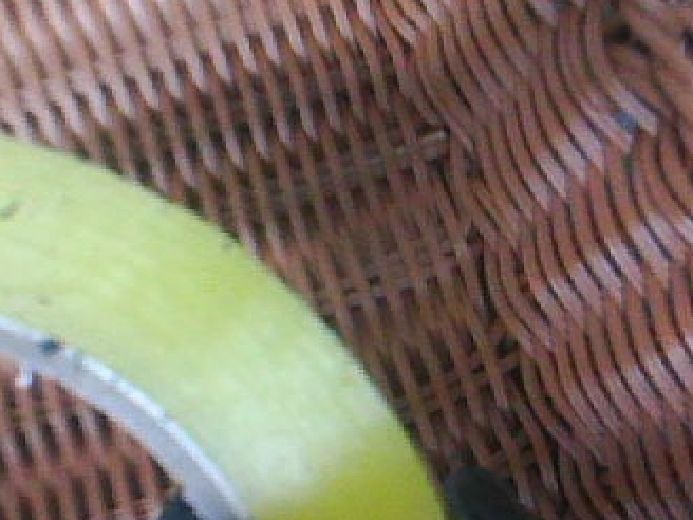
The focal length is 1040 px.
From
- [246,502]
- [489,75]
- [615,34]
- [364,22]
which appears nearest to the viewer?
[246,502]

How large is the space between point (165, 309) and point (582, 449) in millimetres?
116

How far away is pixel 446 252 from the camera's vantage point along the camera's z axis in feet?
0.657

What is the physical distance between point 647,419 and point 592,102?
5.3 centimetres

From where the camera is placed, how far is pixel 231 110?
211 mm

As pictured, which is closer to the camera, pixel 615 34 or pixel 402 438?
pixel 402 438

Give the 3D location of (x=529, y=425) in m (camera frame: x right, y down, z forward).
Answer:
(0.034, 0.031, 0.191)

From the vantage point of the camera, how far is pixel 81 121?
21.3 centimetres

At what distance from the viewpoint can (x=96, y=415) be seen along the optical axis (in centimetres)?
20.1

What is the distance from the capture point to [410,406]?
0.637 feet

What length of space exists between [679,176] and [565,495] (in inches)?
2.51

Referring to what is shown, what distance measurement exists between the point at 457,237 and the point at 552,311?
25mm

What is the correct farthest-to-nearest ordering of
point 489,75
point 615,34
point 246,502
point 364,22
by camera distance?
point 364,22 → point 489,75 → point 615,34 → point 246,502

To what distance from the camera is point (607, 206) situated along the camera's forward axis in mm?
171

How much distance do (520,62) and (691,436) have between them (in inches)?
2.72

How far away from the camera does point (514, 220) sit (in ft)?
0.631

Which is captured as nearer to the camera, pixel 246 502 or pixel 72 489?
pixel 246 502

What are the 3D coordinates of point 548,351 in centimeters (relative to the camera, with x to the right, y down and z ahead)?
(3.7, 1.7, 18.9)

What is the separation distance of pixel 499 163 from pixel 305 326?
0.346 feet

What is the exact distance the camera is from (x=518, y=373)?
0.641ft

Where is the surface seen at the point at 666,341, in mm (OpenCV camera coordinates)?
(51, 13, 166)

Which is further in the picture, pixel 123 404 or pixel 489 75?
pixel 489 75

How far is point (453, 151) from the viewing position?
203mm
